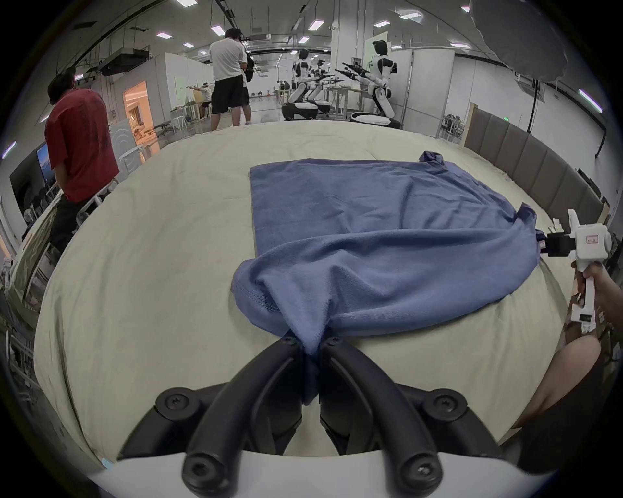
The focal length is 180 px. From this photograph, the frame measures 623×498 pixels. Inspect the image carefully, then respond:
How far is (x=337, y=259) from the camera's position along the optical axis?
17.9 cm

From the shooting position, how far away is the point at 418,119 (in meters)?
2.296

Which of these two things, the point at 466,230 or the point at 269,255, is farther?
the point at 466,230

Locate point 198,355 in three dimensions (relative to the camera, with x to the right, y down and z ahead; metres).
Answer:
(-0.092, 0.086, 0.115)

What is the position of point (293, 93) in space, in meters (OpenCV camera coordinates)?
(-0.364, -3.093, 2.786)

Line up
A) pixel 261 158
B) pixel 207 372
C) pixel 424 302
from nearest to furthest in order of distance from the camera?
pixel 207 372
pixel 424 302
pixel 261 158

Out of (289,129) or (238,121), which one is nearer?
(289,129)

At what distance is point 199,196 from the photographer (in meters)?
0.274

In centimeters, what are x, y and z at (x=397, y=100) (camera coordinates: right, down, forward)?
(165.9, -288.6, 254.4)

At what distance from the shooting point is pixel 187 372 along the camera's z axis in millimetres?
104

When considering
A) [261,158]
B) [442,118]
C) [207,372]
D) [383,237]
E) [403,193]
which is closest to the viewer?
[207,372]

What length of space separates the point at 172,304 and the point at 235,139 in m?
0.608

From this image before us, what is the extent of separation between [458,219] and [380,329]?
245 millimetres

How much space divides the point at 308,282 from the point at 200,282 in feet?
0.357

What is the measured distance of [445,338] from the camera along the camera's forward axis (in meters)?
0.128

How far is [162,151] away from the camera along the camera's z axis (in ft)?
1.964

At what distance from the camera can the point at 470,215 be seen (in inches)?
10.26

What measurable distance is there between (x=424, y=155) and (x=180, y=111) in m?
7.258

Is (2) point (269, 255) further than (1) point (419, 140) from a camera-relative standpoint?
No

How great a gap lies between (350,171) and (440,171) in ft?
0.862

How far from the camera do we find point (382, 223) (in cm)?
22.0

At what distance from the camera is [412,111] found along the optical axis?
7.659 feet

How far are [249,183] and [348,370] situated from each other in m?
0.306
